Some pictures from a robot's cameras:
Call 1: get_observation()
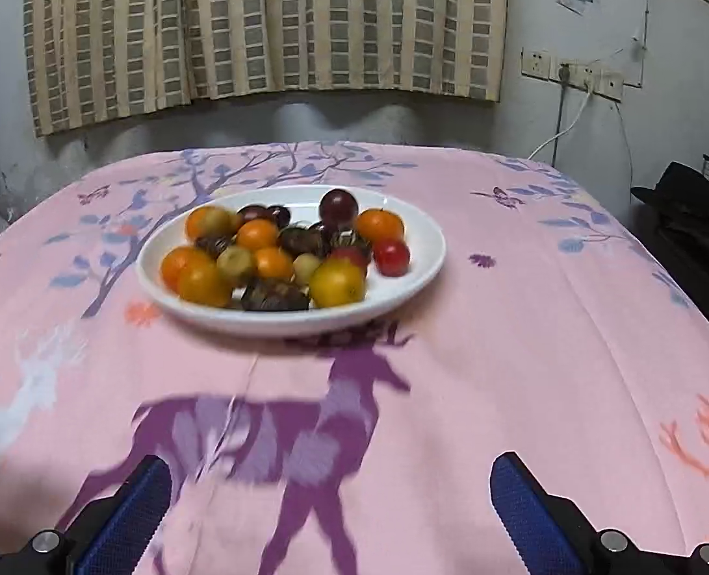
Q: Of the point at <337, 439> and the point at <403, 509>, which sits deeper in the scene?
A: Probably the point at <337, 439>.
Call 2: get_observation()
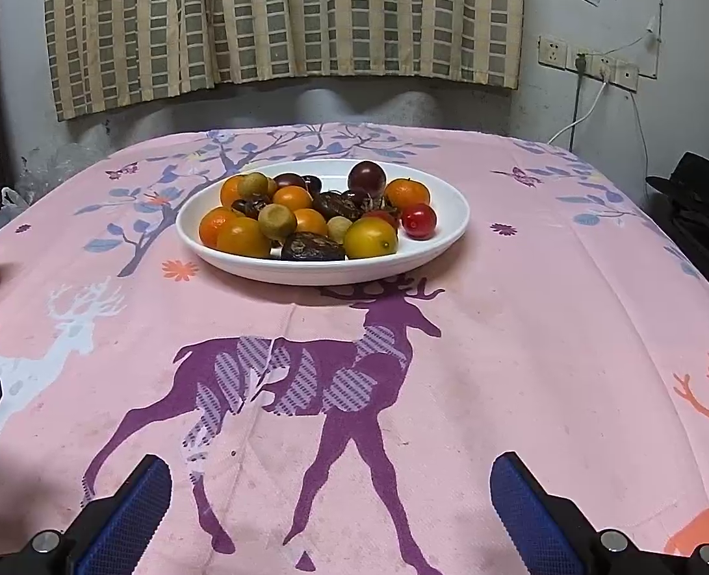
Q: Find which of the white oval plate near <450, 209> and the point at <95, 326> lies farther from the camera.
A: The farther one is the white oval plate near <450, 209>.
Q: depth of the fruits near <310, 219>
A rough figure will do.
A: That's 12 inches.
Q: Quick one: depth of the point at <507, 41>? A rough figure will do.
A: Around 32 inches.
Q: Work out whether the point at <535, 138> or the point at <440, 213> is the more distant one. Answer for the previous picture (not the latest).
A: The point at <535, 138>, by depth.
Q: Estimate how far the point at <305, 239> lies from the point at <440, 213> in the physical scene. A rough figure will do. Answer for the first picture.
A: Best guess: 8 inches.
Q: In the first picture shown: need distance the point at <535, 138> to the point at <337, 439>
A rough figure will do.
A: approx 44 inches
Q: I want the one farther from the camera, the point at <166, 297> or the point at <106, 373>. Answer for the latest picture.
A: The point at <166, 297> is deeper.
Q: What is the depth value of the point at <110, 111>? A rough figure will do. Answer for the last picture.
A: Roughly 43 inches from the viewpoint.
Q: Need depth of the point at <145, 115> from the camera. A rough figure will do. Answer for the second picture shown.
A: It's about 43 inches away.
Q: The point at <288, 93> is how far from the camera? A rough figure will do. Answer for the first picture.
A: Its depth is about 40 inches.
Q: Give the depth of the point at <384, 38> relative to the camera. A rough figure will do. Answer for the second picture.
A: Approximately 36 inches.
